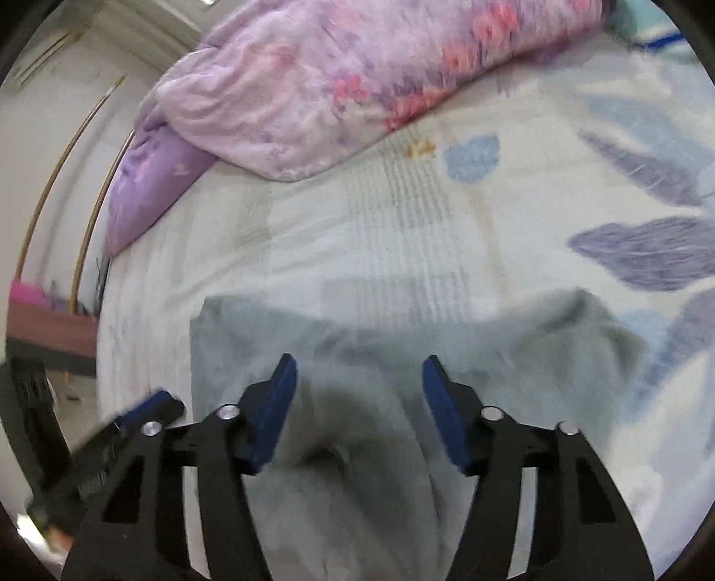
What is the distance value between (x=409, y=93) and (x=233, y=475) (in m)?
0.330

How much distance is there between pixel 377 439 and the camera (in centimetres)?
19.0

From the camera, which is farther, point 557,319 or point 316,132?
point 316,132

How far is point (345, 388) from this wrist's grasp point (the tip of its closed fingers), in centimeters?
9.7

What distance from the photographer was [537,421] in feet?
0.444

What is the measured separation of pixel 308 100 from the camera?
27.9 centimetres

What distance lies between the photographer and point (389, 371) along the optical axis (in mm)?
199

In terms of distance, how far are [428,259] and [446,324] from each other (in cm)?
5.7

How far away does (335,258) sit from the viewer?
10.30 inches

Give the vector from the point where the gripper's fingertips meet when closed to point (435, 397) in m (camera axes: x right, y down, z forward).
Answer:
(0.029, 0.005, -0.031)

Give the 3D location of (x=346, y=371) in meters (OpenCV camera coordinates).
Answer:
(-0.009, 0.067, 0.219)

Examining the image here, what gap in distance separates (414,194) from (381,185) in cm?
4.0

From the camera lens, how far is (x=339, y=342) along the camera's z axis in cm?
23.1

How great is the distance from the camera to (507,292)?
183 mm

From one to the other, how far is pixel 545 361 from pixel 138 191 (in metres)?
0.868

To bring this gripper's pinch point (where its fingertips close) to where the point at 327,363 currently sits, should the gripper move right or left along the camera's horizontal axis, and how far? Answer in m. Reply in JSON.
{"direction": "left", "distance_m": 0.028}

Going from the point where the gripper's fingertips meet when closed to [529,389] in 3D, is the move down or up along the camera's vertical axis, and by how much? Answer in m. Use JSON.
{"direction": "down", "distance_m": 0.029}

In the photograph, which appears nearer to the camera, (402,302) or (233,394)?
(402,302)

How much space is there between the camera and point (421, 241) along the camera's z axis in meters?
0.229

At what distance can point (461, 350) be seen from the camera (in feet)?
0.587

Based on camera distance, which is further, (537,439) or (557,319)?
(557,319)

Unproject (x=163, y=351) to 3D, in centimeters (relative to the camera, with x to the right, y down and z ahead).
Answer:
(-34.3, 10.9, 38.6)

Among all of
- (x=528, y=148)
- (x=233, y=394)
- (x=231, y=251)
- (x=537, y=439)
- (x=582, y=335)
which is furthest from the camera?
(x=231, y=251)

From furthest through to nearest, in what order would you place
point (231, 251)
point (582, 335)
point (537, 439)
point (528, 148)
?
1. point (231, 251)
2. point (528, 148)
3. point (582, 335)
4. point (537, 439)

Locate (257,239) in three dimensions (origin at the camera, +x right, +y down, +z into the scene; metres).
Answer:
(-0.130, -0.063, 0.333)

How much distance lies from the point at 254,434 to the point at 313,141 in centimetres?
31.9

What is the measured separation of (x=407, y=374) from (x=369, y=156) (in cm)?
23.1
